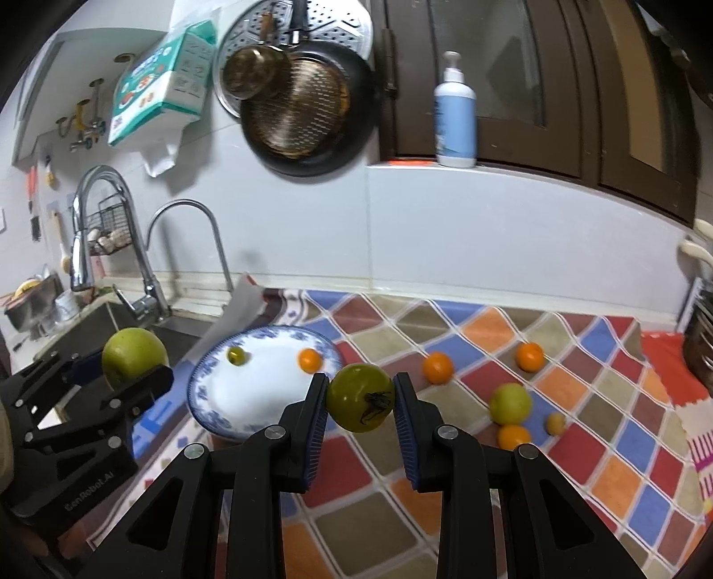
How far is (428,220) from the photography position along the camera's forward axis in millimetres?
392

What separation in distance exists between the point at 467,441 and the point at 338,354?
0.32 metres

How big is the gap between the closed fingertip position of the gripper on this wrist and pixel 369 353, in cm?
26.6

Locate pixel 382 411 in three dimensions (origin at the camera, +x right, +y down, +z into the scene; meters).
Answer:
(0.009, 0.042, 0.104)

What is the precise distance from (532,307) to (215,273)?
0.64 meters

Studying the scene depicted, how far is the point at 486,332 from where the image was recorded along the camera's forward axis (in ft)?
1.32

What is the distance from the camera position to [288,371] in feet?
1.18

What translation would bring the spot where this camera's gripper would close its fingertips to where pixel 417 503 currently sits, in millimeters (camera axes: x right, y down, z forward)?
(51, 143, 71)

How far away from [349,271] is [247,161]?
27.3 cm

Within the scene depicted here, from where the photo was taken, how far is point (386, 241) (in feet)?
1.40

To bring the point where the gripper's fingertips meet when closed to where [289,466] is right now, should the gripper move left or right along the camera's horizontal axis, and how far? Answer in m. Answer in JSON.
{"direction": "left", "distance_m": 0.020}

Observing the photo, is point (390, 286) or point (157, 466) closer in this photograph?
point (157, 466)

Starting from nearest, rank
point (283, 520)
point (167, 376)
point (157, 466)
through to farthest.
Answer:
1. point (167, 376)
2. point (283, 520)
3. point (157, 466)

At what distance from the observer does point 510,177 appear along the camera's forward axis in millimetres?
323

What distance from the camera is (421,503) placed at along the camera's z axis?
20.0 cm

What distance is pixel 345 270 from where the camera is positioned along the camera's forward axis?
1.551 feet

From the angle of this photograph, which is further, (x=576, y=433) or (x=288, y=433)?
(x=576, y=433)

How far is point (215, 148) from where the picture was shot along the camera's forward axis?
0.40 m

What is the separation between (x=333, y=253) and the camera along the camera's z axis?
18.17 inches

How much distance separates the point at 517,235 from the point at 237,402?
1.519 feet

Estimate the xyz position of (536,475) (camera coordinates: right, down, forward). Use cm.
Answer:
(4.6, 4.4, 5.0)

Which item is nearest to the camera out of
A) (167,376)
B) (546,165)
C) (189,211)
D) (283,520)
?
(167,376)

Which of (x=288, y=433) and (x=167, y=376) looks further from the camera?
(x=167, y=376)

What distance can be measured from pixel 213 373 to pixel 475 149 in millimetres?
511

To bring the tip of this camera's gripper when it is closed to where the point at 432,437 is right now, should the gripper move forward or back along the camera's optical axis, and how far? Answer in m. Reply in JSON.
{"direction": "back", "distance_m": 0.056}

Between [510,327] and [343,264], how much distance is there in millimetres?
299

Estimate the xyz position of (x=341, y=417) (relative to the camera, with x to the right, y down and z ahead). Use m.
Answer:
(-0.008, 0.045, 0.106)
